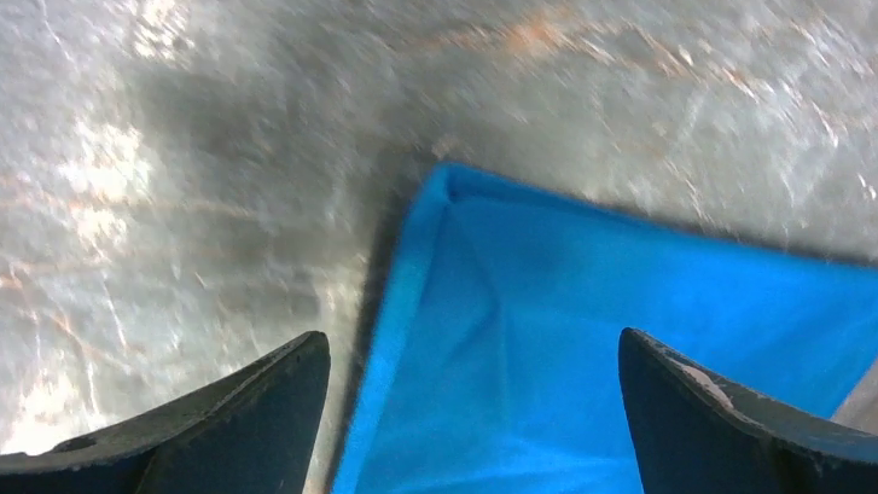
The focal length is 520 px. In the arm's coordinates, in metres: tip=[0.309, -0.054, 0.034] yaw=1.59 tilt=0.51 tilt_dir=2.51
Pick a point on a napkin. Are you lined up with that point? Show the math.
Napkin: pixel (634, 288)
Spot straight below the gripper: (446, 302)
Offset right in the image: about 0.072 m
Offset up in the image: about -0.007 m, after correcting for the viewing angle (in raw pixels, the point is above the landing spot)
Image right, in the arm's axes = (cos(yaw), sin(yaw)) = (cos(1.59), sin(1.59)) = (-0.019, 1.000)
Image up, in the arm's axes = (-sin(yaw), cos(yaw)) = (-1.000, -0.019)
Move = offset right * image right + offset up * image up = 0.072 * (-0.019, 1.000) + (-0.007) * (-1.000, -0.019) = (0.006, 0.072) m
New position = tip + move = (0.309, -0.054) + (0.006, 0.072) = (0.315, 0.018) m
Length of the move = sqrt(0.006^2 + 0.072^2) = 0.072 m
Lined up (within 0.02 m)? 0.072 >= 0.02, so no
